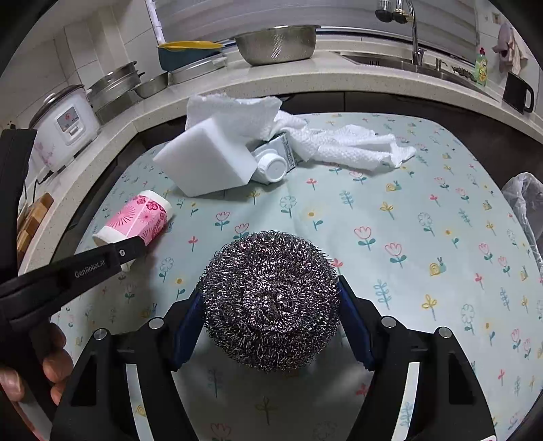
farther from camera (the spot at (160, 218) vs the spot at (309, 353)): spot at (160, 218)
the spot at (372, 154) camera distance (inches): 8
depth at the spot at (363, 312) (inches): 3
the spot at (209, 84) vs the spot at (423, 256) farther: spot at (209, 84)
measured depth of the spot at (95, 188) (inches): 12
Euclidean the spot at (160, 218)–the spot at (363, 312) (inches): 8
